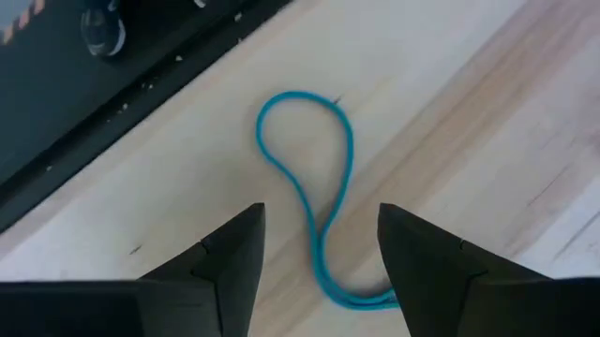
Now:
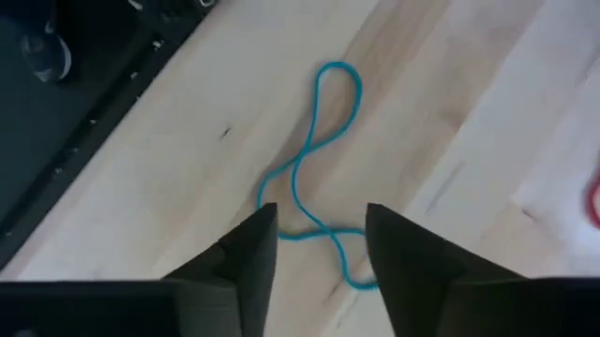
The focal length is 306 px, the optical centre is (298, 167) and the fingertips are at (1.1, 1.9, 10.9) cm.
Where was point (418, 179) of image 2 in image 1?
[553, 211]
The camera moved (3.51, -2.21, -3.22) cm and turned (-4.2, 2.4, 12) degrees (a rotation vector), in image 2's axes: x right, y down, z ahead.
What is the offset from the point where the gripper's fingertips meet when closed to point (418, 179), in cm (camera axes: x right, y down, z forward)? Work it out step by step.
Match in image 1: (553, 211)
Lens distortion: small
With the camera's turn undone = (553, 211) rotated by (4.2, -2.4, -12) degrees = (533, 137)
Disparity in x = 533 - 418 = 115 px
Pixels from centre = 533 - 298 = 235 px
Depth = (focal length × move right - pixels from centre × move ahead) / disparity = (306 × 3.51 - 235 × (-3.22)) / 115 = (1074.06 - (-756.7)) / 115 = 1830.76 / 115 = 15.9 cm
Right of the camera = (x - centre x) × depth / focal length = (418 - 298) × 15.9 / 306 = 6.2 cm
Down from the camera = (y - centre y) × depth / focal length = (179 - 167) × 15.9 / 306 = 0.6 cm
From the fingertips = (right, down, depth) - fingertips = (6.2, 0.6, 15.9) - (1.1, 1.9, 10.9) = (5.1, -1.3, 5.0) cm
Would the fingertips close on that exact spot? no
